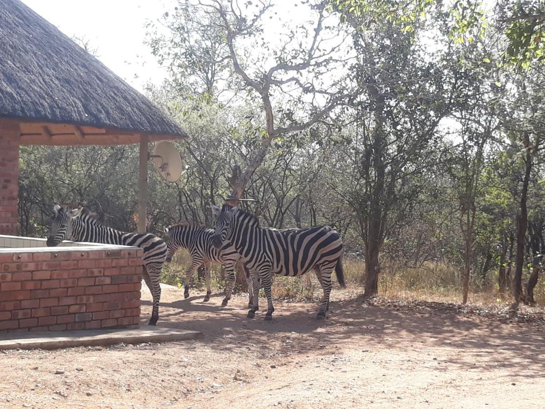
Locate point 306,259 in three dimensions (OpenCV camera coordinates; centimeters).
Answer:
(61, 99, 1166)

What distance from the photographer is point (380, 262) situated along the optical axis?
17.1 metres

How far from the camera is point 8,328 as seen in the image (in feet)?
22.9

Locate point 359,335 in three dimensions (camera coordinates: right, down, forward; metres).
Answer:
(1.31, 1.98, 9.74)

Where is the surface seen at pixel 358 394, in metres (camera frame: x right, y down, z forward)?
(0.76, 1.67, 5.64)

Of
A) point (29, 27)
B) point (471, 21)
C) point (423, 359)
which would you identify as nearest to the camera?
point (423, 359)

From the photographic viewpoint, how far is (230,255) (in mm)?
12281

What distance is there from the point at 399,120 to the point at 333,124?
145 centimetres

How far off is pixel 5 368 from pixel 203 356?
2280mm

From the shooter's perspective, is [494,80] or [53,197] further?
[53,197]

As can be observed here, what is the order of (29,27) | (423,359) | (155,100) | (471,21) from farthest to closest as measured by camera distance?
(155,100), (29,27), (471,21), (423,359)

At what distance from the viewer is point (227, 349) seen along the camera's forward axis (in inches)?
310

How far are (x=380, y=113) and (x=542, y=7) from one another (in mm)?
4127

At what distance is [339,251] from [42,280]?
595 cm

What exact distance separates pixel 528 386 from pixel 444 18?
961 centimetres

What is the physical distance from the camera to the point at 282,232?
12086mm

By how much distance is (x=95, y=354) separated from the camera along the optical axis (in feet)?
21.4

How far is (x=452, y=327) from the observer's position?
1076 cm

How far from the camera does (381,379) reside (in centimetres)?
635

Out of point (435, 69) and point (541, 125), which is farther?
point (435, 69)

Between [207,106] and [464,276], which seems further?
[207,106]

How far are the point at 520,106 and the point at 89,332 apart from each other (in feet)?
30.6

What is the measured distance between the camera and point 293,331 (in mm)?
9906
